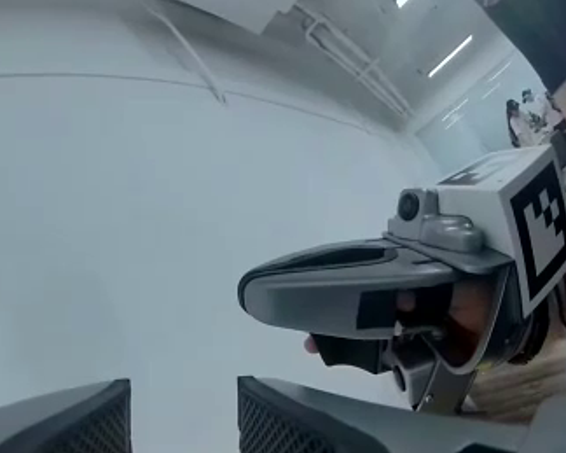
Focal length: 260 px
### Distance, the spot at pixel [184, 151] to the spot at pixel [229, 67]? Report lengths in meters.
Around 1.010 m, point to point.

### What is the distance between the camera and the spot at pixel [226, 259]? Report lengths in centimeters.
About 73.1 cm from the camera.

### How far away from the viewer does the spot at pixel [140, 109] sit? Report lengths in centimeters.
Somewhere near 80.5 cm.

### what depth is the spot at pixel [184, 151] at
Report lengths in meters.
About 0.843 m.

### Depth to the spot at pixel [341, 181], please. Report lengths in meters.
Approximately 1.646 m.

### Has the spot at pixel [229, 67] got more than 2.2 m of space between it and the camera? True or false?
False.

